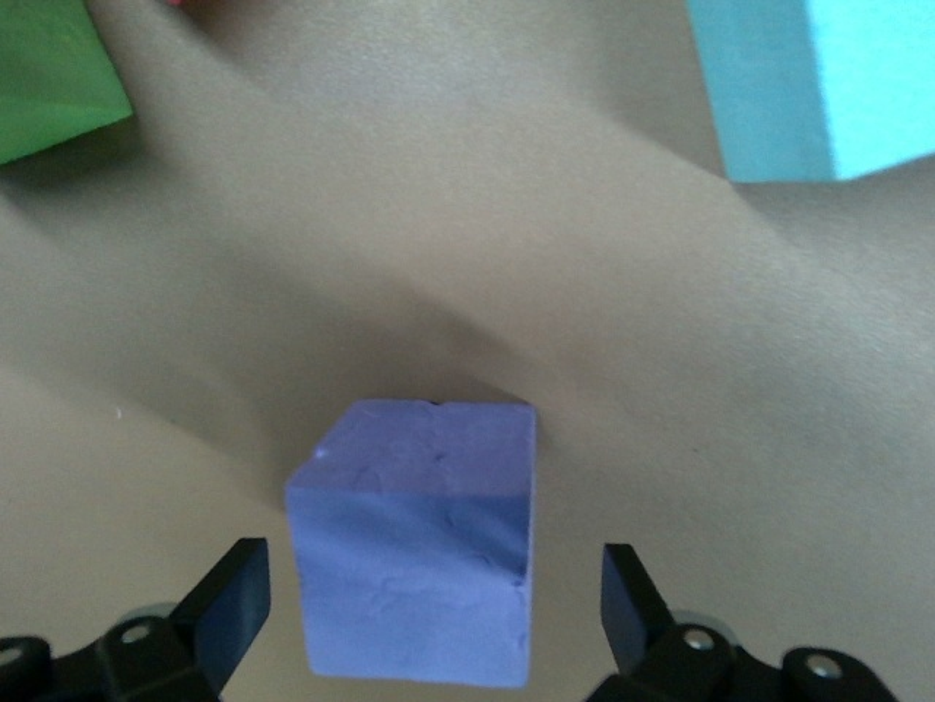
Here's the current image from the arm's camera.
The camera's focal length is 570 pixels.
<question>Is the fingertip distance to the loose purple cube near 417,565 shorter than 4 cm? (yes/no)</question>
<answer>yes</answer>
